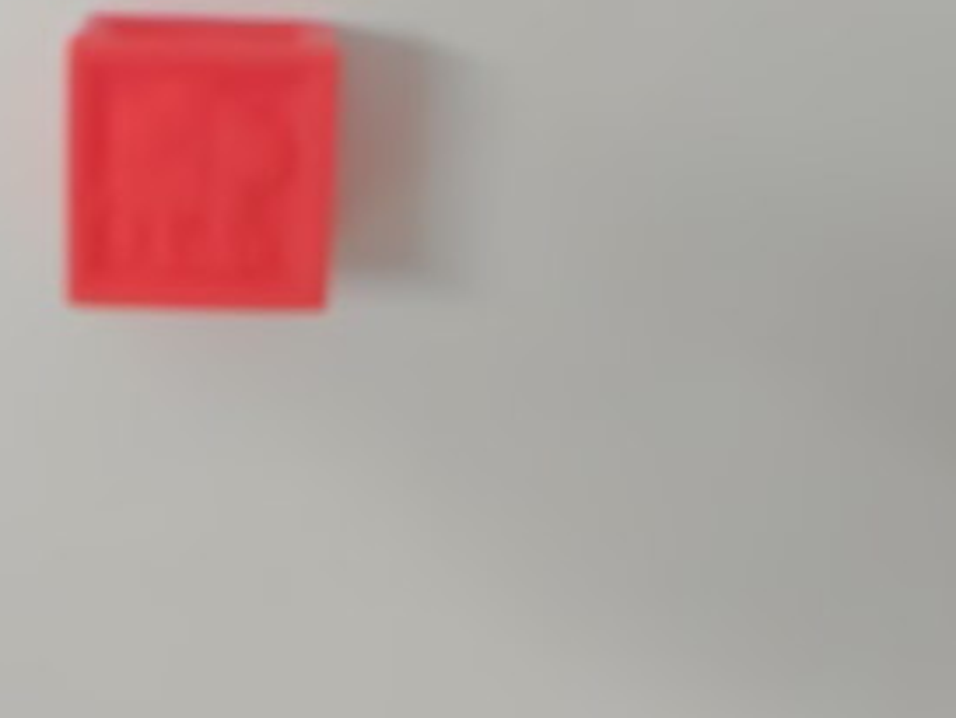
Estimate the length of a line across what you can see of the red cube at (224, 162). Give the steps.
True size ≈ 5.3 cm
Endpoints: (71, 162), (334, 162)
Size in the image = 334 - 71 = 263 px
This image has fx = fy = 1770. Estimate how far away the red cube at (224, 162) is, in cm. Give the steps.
Distance from the camera = focal length · true size / size in the image = 1770 · 5.3 / 263 = 35.7 cm
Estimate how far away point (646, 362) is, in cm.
41.8
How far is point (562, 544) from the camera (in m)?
0.430
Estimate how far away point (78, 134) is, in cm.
35.2
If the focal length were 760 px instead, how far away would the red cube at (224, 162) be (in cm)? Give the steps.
Distance from the camera = focal length · true size / size in the image = 760 · 5.3 / 263 = 15.3 cm
